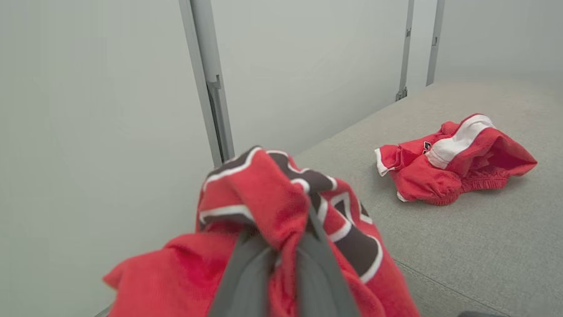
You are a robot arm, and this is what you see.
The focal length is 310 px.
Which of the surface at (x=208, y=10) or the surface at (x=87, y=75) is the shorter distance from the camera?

surface at (x=87, y=75)

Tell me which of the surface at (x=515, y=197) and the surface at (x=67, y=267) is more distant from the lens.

surface at (x=67, y=267)

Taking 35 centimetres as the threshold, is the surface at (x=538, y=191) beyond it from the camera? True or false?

true

